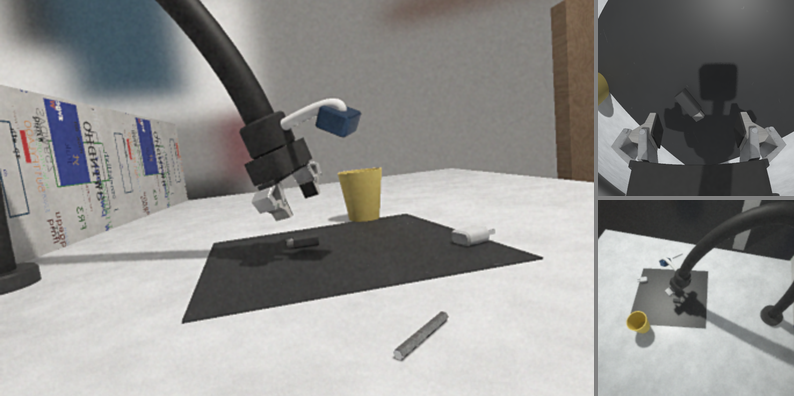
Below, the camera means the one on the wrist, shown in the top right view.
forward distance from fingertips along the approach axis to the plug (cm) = 4.5
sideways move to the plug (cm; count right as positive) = -1.0
